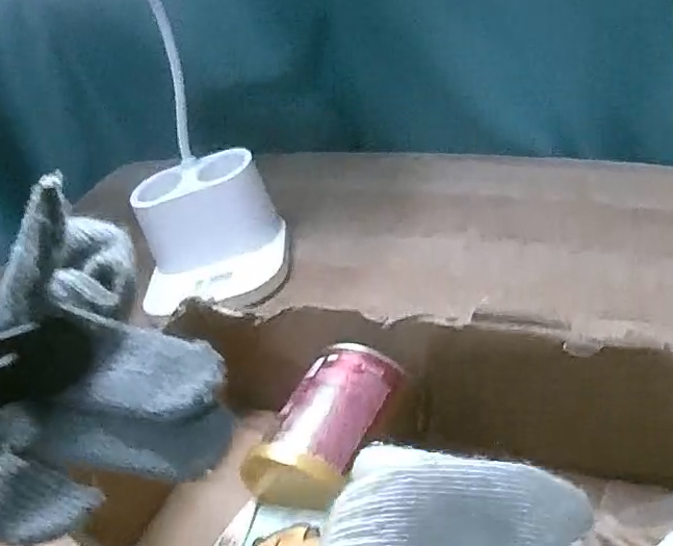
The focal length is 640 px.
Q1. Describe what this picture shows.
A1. A cardboard box holds a reddish can and some knitted fabric items, with a white holder-like object on the surface behind it and a teal backdrop.

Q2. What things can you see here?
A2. A reddish can, a cardboard box, a white two-hole holder, and grey and white knitted items.

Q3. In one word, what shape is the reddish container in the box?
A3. Cylindrical

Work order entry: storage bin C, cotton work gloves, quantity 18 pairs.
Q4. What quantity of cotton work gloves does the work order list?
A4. 18 pairs

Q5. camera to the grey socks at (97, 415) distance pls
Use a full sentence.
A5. The grey socks at (97, 415) are at a depth of 16.7 centimetres.

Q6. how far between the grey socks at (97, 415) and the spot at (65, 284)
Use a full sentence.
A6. From the grey socks at (97, 415) to the spot at (65, 284) it is 4.1 centimetres.

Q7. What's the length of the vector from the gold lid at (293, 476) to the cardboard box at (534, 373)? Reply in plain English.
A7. Straight-line distance, the gold lid at (293, 476) to the cardboard box at (534, 373): 9.3 centimetres.

